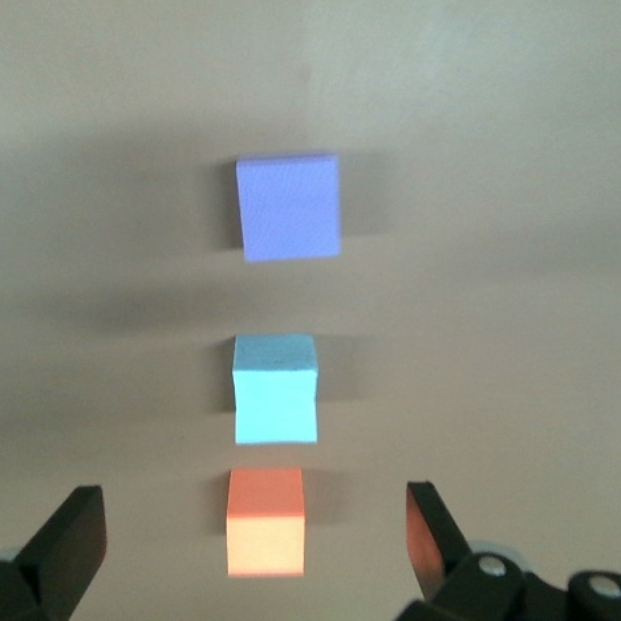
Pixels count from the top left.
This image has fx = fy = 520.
Measure the straight-line distance from the purple block near 287,205 to the blue block near 275,389.
a. 6.9 cm
b. 12.4 cm
Answer: b
Looking at the purple block near 287,205, how wide is it?
a. 2.8 cm
b. 6.0 cm
Answer: b
Please identify which of the orange block near 263,522 and the purple block near 287,205 is nearest the camera.
a. the orange block
b. the purple block
Answer: b
Quick one: depth of the blue block near 275,389?
a. 17.1 cm
b. 70.7 cm
c. 34.8 cm
Answer: c
